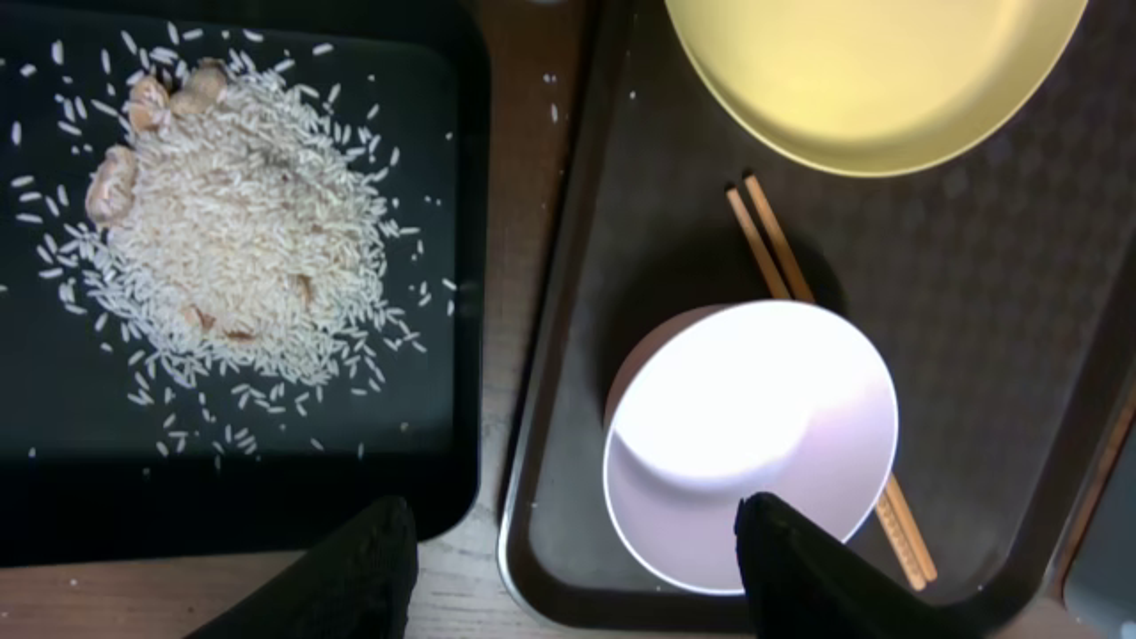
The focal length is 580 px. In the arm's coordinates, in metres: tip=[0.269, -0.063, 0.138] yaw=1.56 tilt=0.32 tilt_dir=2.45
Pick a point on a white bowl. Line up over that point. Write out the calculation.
White bowl: pixel (751, 398)
Spot straight below the gripper: (496, 328)
Offset right in the image ≈ 0.113 m
Offset up in the image ≈ -0.035 m
Image right, in the arm's axes = (cos(yaw), sin(yaw)) = (cos(1.56), sin(1.56)) = (0.011, 1.000)
Image up, in the arm's axes = (-sin(yaw), cos(yaw)) = (-1.000, 0.011)
Move = offset right * image right + offset up * image up = 0.113 * (0.011, 1.000) + (-0.035) * (-1.000, 0.011) = (0.036, 0.113) m
Goal = tip + move = (0.269, -0.063) + (0.036, 0.113) = (0.305, 0.050) m
Length of the move = sqrt(0.036^2 + 0.113^2) = 0.119 m
Lined up to begin with (within 0.02 m)? 0.119 >= 0.02, so no
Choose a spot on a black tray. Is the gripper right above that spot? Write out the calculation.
Black tray: pixel (968, 256)
Spot straight below the gripper: (496, 328)
Offset right in the image ≈ 0.221 m
Offset up in the image ≈ 0.028 m
Image right, in the arm's axes = (cos(yaw), sin(yaw)) = (cos(1.56), sin(1.56)) = (0.011, 1.000)
Image up, in the arm's axes = (-sin(yaw), cos(yaw)) = (-1.000, 0.011)
Move = offset right * image right + offset up * image up = 0.221 * (0.011, 1.000) + 0.028 * (-1.000, 0.011) = (-0.026, 0.221) m
Goal = tip + move = (0.269, -0.063) + (-0.026, 0.221) = (0.243, 0.158) m
Length of the move = sqrt((-0.026)^2 + 0.221^2) = 0.223 m
Lined up (within 0.02 m)? 0.223 >= 0.02, so no
